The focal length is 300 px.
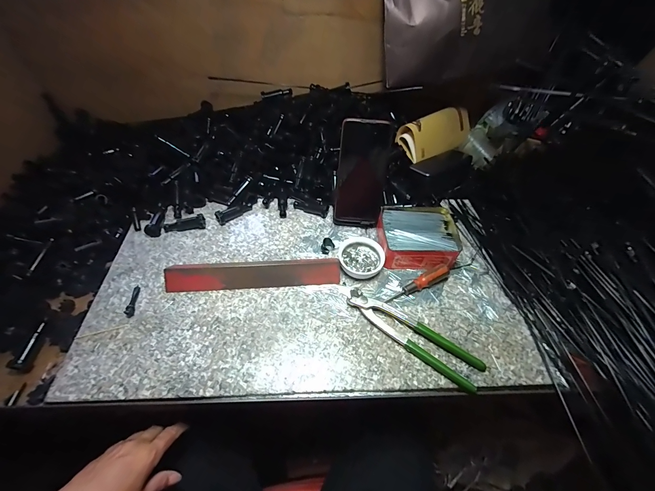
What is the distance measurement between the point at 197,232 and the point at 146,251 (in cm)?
8.6

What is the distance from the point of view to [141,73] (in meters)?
0.71

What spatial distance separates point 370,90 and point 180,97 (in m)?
0.49

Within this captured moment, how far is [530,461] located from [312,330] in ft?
2.25

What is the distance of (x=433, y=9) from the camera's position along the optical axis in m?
0.50

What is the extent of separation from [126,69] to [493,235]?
2.907 feet

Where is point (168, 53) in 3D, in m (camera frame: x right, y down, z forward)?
(-0.357, -0.432, 0.675)

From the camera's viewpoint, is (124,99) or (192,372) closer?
(192,372)

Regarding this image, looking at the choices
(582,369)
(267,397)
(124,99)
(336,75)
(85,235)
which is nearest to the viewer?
(267,397)

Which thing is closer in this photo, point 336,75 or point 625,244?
point 625,244

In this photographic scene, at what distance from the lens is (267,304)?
447 millimetres

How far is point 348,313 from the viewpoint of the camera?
1.451 ft

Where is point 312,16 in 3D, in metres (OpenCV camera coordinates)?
(-0.030, -0.456, 0.595)

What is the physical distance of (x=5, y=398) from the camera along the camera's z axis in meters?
0.38

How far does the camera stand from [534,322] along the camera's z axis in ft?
1.48

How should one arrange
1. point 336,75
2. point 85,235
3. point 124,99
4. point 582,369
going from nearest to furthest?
point 582,369 < point 85,235 < point 336,75 < point 124,99

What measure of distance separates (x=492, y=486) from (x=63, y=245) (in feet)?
3.55

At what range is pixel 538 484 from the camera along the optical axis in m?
0.92

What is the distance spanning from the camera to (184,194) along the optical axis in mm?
544

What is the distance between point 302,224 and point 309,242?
4.5 cm

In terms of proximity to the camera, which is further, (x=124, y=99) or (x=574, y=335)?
(x=124, y=99)

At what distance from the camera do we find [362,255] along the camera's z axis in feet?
1.65

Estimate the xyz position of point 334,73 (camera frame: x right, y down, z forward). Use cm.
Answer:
(1.6, -39.1, 68.1)
